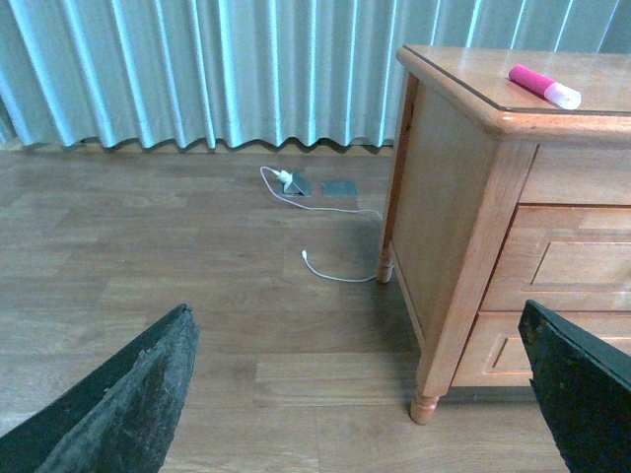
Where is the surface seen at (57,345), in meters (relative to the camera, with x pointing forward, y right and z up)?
(0.782, -0.517, -0.207)

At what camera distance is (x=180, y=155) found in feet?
5.331

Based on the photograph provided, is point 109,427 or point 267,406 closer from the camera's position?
point 109,427

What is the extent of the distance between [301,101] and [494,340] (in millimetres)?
1327

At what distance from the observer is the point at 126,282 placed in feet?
3.107

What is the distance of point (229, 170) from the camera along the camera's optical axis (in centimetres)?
151.1

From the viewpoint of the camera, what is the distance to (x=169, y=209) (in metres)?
1.251

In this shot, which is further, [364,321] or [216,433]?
[364,321]

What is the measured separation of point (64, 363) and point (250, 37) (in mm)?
1240

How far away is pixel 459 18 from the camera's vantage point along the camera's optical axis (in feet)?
4.721

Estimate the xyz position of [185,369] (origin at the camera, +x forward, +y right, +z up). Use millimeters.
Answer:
(97, -32, -31)

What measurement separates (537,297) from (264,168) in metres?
1.202

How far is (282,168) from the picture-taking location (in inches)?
61.01

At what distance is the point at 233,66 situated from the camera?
4.885ft

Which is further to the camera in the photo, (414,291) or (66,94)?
(66,94)

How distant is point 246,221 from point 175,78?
0.700 m

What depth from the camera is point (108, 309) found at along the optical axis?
2.854 ft
